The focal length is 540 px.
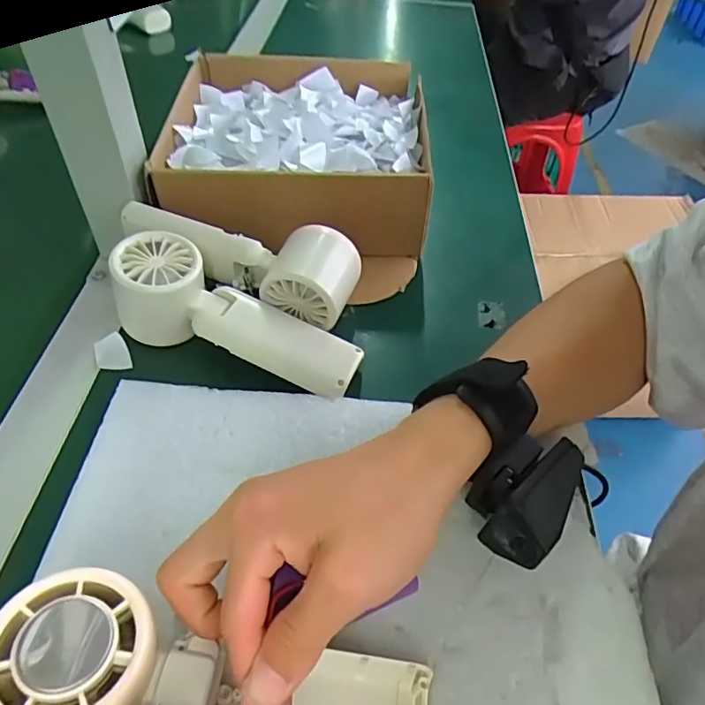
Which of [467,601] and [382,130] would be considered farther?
[382,130]

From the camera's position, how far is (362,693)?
225 millimetres

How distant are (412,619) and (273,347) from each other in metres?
0.167

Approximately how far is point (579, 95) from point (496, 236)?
1052 mm

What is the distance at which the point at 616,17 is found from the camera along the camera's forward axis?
1147mm

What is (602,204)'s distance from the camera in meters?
1.241

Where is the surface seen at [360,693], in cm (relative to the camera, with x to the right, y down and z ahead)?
(0.3, 14.0, 22.4)

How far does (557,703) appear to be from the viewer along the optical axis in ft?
0.753

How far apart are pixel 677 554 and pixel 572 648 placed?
0.112 meters

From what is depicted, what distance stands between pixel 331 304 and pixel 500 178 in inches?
11.12

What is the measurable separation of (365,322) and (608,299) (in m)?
0.158

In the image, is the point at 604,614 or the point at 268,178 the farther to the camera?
the point at 268,178

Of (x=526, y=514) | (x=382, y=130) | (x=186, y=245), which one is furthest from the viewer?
(x=382, y=130)

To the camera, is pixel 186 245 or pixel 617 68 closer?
pixel 186 245

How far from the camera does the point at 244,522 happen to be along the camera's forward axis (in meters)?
0.202

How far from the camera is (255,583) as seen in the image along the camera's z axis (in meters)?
0.201

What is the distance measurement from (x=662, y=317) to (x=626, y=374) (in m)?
0.042

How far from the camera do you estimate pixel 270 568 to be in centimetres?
20.3

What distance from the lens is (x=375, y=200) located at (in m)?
0.382

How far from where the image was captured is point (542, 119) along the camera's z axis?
131.2 centimetres

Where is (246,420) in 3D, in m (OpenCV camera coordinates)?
(-0.061, 0.039, 0.313)

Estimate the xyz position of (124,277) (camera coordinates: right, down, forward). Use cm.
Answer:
(-13.6, -4.5, 32.5)

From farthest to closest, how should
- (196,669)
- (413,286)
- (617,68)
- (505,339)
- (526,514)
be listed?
(617,68), (413,286), (505,339), (526,514), (196,669)
